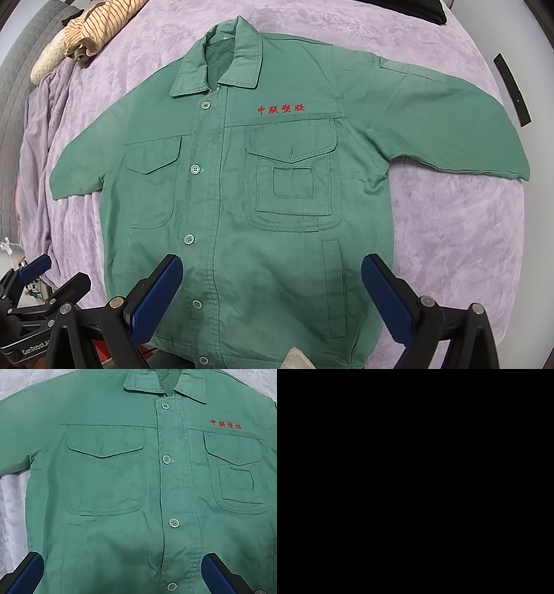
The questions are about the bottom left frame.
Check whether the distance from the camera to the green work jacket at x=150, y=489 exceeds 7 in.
Yep
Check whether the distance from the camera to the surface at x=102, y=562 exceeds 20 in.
Nope
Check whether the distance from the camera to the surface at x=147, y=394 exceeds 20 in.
Nope
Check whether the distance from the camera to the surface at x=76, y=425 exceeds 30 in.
Nope
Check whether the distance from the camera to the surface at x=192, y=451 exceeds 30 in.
Nope
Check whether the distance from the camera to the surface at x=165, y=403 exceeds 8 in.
Yep
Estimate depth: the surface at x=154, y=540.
10.4 in
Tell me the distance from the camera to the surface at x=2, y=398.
13.8 in
